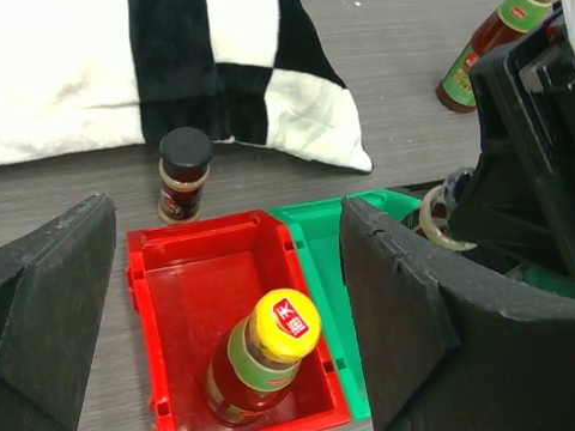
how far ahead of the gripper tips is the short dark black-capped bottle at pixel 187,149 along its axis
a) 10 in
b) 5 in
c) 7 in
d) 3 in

c)

